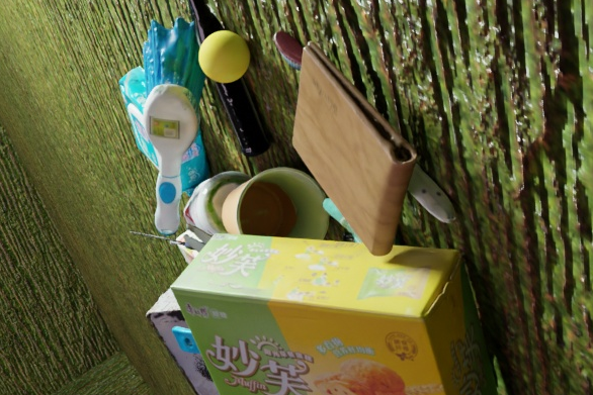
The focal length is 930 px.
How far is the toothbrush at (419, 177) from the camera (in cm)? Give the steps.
Edges: (274, 35), (453, 220)
Real size parallel to the image plane ≈ 17.1 cm
Apparent size = √((453 − 274)² + (220 − 35)²) = 257 px
Depth = focal length × real size ÷ apparent size = 930 × 17.1 ÷ 257 = 61.9 cm
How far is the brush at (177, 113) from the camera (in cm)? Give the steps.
Edges: (177, 18), (168, 235)
Real size parallel to the image plane ≈ 21.0 cm
Apparent size = √((177 − 168)² + (235 − 18)²) = 217 px
Depth = focal length × real size ÷ apparent size = 930 × 21.0 ÷ 217 = 90.0 cm
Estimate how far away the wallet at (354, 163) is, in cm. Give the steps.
Edges: (309, 43), (384, 254)
Real size parallel to the image plane ≈ 14.6 cm
Apparent size = √((384 − 309)² + (254 − 43)²) = 224 px
Depth = focal length × real size ÷ apparent size = 930 × 14.6 ÷ 224 = 60.6 cm
